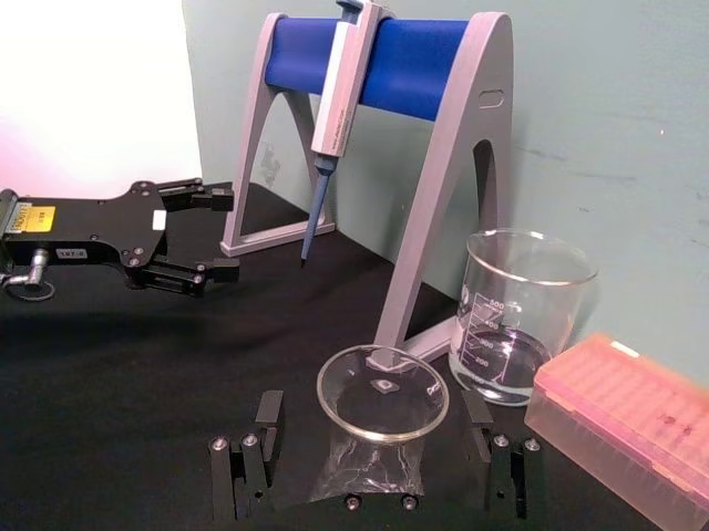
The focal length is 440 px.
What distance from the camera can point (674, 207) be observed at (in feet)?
0.982

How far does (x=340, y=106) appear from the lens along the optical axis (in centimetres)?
35.3

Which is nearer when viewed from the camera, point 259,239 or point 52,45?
point 259,239

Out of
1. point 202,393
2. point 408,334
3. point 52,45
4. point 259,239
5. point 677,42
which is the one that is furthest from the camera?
point 52,45

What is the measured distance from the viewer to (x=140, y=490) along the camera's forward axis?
265 mm

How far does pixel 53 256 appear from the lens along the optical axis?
0.292m

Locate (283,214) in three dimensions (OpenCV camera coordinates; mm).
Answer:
(-108, -82, 688)

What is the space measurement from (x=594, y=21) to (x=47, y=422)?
1.586ft

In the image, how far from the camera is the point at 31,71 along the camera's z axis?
79.9 centimetres

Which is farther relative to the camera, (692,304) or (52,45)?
(52,45)

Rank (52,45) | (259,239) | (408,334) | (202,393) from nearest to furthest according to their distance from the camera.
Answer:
(202,393)
(408,334)
(259,239)
(52,45)

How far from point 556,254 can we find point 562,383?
10.3 cm

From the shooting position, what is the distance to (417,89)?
1.059ft

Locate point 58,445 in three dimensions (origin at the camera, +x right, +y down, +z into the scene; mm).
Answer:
(-197, 121, 290)

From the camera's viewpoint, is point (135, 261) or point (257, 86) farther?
point (257, 86)

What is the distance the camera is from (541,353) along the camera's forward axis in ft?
1.049

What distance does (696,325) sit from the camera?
1.006 feet

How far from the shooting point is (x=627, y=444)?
0.874ft

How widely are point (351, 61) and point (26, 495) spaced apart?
366 millimetres

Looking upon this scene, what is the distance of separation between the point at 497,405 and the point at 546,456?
5.2cm

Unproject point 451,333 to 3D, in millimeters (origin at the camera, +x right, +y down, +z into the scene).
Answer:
(92, 63, 403)

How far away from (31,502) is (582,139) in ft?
1.461

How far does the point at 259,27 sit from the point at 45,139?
510mm
